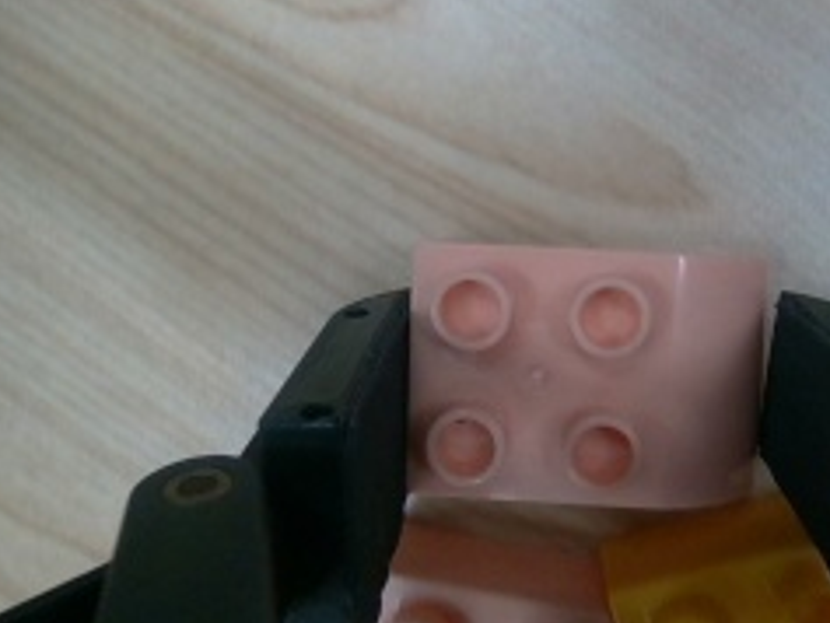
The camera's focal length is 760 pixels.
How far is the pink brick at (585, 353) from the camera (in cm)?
8.7
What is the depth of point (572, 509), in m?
0.104
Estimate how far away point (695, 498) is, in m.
0.088
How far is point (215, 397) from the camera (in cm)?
11.5
